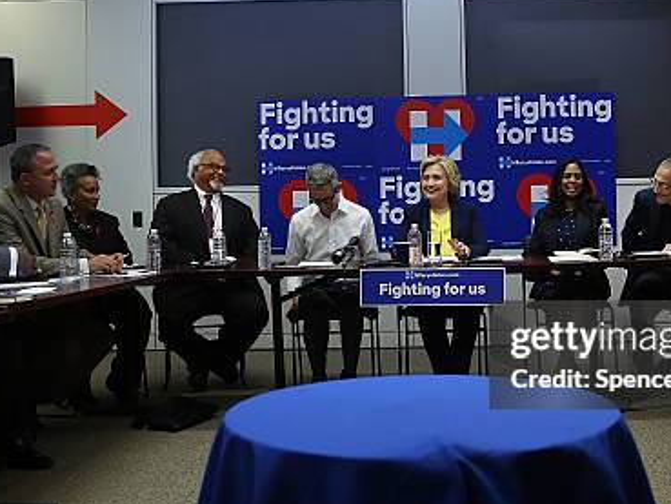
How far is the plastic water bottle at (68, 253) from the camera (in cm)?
377.5
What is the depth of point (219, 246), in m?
4.590
